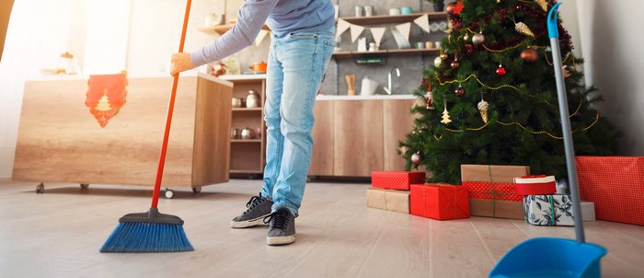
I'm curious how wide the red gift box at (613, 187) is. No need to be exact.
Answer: About 34 cm, judging by the image.
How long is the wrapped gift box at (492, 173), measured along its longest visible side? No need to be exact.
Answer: Roughly 38 cm.
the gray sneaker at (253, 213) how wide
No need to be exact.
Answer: Something like 12 cm.
